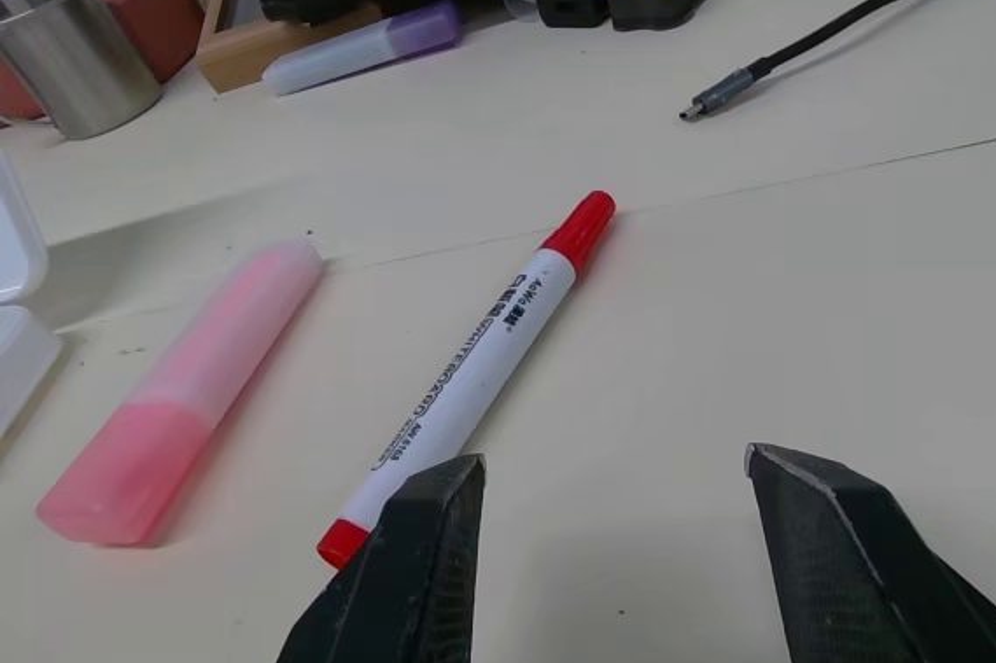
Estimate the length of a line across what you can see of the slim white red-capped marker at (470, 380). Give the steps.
Physical span ~ 1.5 cm
Edges: (448, 364), (494, 399)
Span in the image = sqrt((494 - 448)**2 + (399 - 364)**2) = 58 px
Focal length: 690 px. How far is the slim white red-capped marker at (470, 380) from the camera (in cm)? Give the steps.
Depth = focal length * physical span / span in the image = 690 * 1.5 / 58 = 17.8 cm
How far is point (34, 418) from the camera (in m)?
0.248
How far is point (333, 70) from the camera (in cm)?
41.8
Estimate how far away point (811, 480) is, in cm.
8.1
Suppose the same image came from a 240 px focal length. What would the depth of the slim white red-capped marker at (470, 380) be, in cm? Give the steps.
Depth = focal length * physical span / span in the image = 240 * 1.5 / 58 = 6.2 cm
